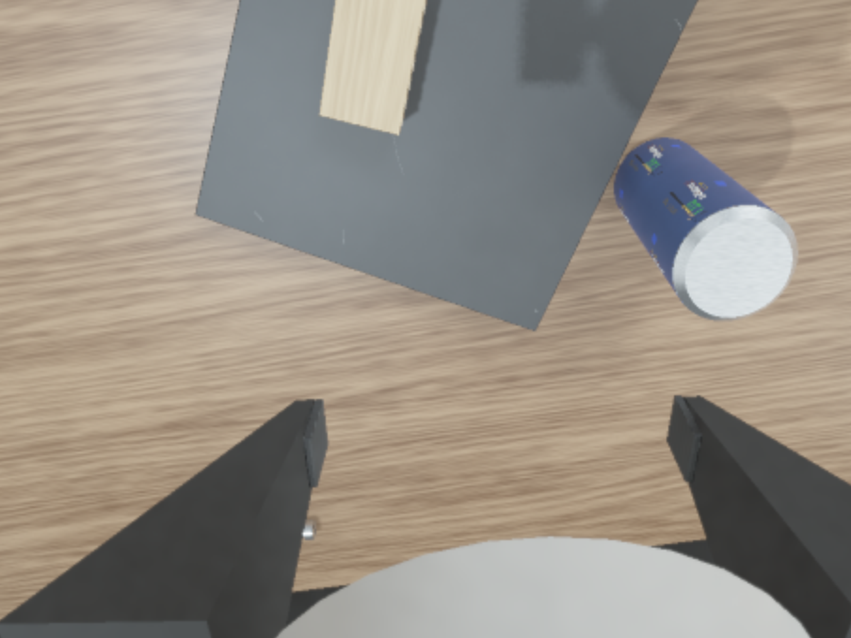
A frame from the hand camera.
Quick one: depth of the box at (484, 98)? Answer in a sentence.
I'd say 36.4 cm.
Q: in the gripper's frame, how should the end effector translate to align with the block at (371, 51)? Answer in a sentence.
It needs 4.7 cm to the left and 5.8 cm up.
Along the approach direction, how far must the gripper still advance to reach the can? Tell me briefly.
About 13.7 cm, forward only.
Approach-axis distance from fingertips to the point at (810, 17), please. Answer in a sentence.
That'd be 27.0 cm.
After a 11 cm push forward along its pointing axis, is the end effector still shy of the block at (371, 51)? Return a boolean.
true
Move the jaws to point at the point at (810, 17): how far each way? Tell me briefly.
Roughly 18.0 cm to the right and 6.8 cm up.
